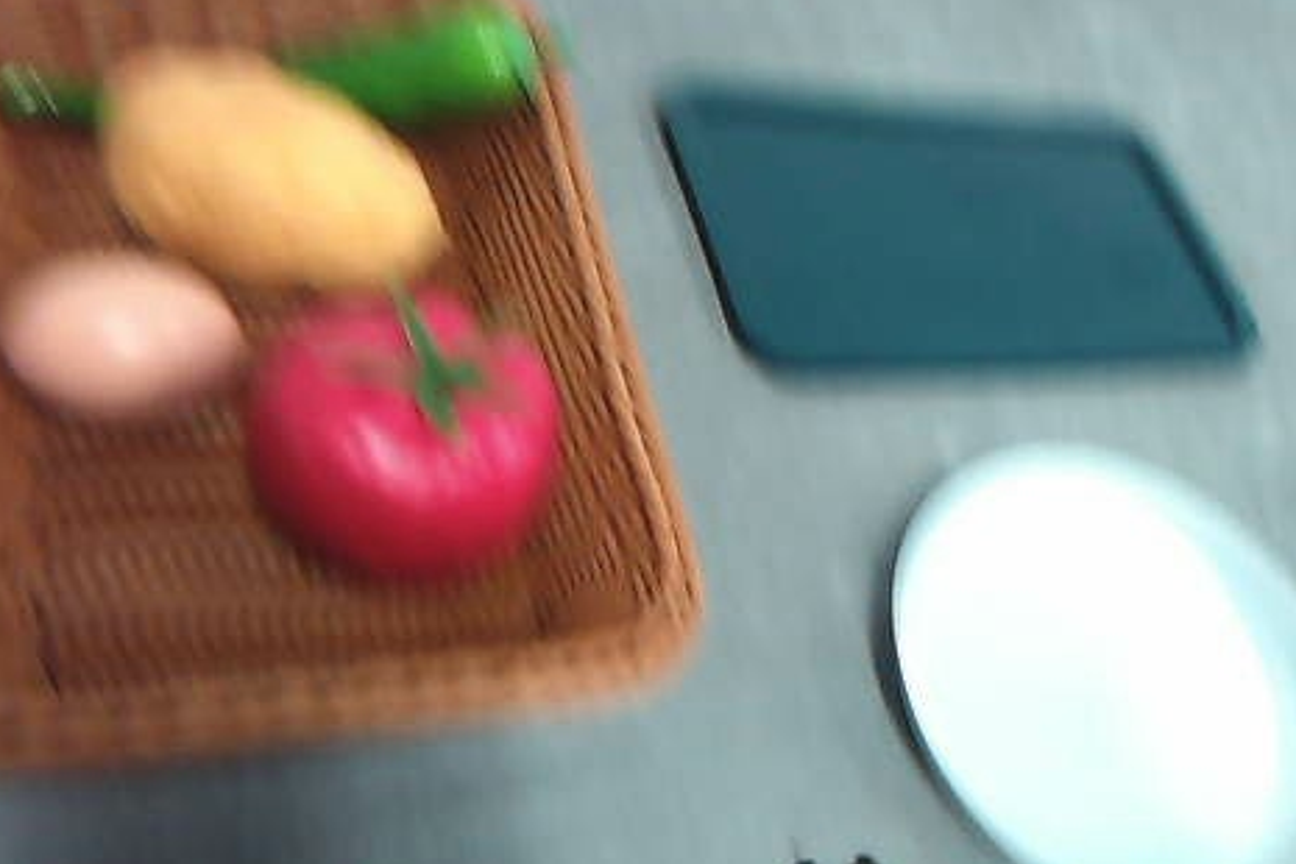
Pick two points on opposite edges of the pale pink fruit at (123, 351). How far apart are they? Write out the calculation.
True size ≈ 4.5 cm
Edge pixels: (91, 254), (145, 416)
Size in pixels = √((145 - 91)² + (416 - 254)²) = 171 px
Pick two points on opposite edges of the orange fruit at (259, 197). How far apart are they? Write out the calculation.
True size ≈ 6.4 cm
Edge pixels: (221, 276), (313, 86)
Size in pixels = √((313 - 221)² + (276 - 86)²) = 211 px
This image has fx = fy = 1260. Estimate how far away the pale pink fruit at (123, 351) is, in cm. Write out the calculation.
Depth = focal length × true size / size in pixels = 1260 × 4.5 / 171 = 33.2 cm
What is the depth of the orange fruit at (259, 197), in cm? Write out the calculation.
Depth = focal length × true size / size in pixels = 1260 × 6.4 / 211 = 38.2 cm
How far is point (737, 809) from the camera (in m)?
0.390
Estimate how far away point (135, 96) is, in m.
0.368
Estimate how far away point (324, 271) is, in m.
0.385
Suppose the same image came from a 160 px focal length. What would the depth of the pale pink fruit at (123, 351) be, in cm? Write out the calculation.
Depth = focal length × true size / size in pixels = 160 × 4.5 / 171 = 4.2 cm
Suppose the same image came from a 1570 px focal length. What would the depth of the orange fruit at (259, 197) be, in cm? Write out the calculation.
Depth = focal length × true size / size in pixels = 1570 × 6.4 / 211 = 47.6 cm
